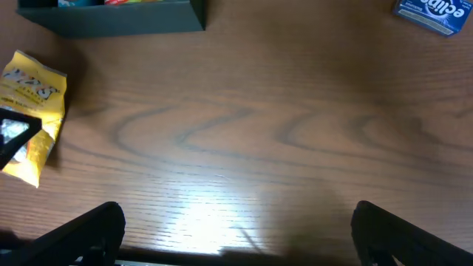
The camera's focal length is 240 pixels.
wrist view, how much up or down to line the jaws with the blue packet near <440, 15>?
0.080 m up
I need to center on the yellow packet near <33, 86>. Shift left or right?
Left
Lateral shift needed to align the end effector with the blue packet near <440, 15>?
0.244 m to the right
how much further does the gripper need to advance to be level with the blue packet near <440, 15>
Approximately 0.246 m
